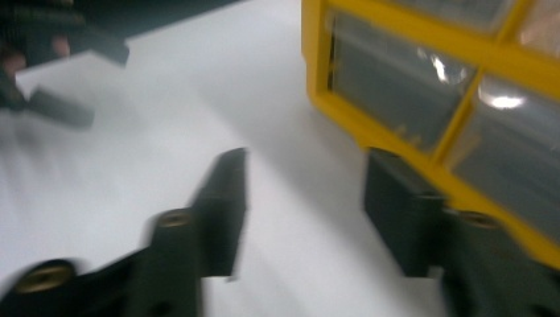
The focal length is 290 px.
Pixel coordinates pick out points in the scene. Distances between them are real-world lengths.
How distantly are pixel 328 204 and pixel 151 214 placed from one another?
0.465 ft

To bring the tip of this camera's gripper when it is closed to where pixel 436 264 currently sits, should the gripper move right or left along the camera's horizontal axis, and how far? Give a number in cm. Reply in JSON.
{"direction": "right", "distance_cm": 3.3}

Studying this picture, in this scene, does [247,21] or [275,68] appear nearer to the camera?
[275,68]

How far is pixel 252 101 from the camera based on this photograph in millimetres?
317

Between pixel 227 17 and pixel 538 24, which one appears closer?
pixel 538 24

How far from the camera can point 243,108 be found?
0.309 m

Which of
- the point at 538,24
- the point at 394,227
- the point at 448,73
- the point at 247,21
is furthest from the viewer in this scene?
the point at 247,21

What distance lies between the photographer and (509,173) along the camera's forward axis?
17.2 cm

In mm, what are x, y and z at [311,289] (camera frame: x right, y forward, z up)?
(21, 187, -86)

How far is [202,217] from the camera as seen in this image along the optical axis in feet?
0.235

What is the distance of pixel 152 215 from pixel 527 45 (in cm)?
25.8

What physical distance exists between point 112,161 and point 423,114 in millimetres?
269

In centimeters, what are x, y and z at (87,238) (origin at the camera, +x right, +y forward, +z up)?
(-14.7, 21.9, -6.2)

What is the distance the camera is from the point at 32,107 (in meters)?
0.206

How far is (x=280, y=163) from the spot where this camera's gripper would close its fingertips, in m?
0.146

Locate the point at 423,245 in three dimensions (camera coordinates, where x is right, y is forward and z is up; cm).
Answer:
(3.7, 7.4, -2.3)

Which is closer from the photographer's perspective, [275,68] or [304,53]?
[304,53]

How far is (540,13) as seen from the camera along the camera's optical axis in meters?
0.127

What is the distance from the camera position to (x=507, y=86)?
5.65 inches

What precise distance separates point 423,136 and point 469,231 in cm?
16.5

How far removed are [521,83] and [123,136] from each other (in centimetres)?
31.5

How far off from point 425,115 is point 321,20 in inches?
4.26

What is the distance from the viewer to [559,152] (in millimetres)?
145

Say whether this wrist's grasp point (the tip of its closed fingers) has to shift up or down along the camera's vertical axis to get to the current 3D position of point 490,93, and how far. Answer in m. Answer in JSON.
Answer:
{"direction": "up", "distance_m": 0.041}

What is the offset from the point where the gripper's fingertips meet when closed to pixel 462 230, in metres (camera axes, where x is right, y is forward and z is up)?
(0.033, -0.047, -0.010)

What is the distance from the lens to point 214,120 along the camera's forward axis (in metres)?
0.300

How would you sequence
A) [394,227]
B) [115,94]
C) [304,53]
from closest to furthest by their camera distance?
[394,227] → [304,53] → [115,94]
